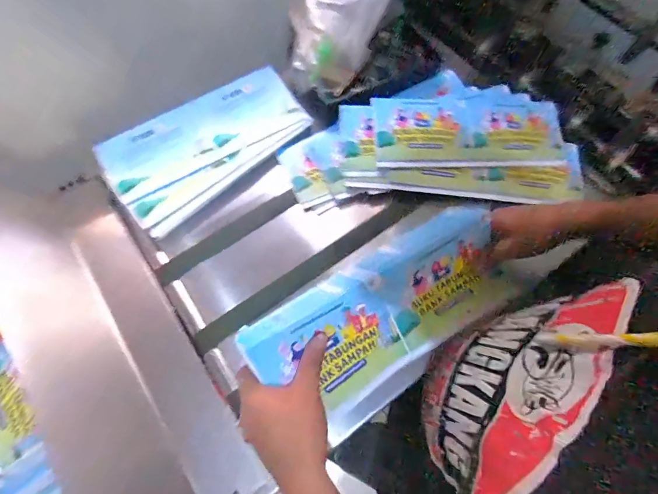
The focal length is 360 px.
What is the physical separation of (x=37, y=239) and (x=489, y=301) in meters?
0.59

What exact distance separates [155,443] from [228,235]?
0.994ft

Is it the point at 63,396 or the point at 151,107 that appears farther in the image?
the point at 151,107

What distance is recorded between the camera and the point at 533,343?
0.32m

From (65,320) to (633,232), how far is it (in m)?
0.70

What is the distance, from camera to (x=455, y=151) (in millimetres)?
570

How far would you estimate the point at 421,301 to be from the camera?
41.9 cm

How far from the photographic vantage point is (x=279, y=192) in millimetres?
576

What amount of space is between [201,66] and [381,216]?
516 mm

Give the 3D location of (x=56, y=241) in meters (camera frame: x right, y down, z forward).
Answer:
(-0.386, -0.008, 0.515)

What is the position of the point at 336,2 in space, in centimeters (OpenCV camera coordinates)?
(1.2, -39.3, 58.6)

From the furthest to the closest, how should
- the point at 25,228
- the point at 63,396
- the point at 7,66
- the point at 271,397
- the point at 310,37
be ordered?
the point at 7,66 → the point at 310,37 → the point at 25,228 → the point at 63,396 → the point at 271,397

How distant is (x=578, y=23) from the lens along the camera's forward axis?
603mm

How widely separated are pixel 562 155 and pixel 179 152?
0.60 meters

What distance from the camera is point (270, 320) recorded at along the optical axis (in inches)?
15.05

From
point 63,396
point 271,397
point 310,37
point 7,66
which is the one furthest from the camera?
point 7,66

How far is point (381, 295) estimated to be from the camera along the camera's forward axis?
395mm

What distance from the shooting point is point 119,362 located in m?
0.49

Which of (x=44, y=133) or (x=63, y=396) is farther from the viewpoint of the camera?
(x=44, y=133)

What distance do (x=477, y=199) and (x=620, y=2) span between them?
14.98 inches

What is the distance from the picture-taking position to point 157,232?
1.706 feet

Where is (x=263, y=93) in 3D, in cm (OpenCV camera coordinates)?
(-10.8, -25.2, 59.7)

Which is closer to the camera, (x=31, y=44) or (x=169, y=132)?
(x=169, y=132)
